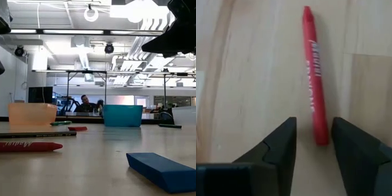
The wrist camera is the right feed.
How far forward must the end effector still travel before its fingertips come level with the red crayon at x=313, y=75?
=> Close to 11mm.
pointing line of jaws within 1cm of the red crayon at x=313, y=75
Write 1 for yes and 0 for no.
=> 0
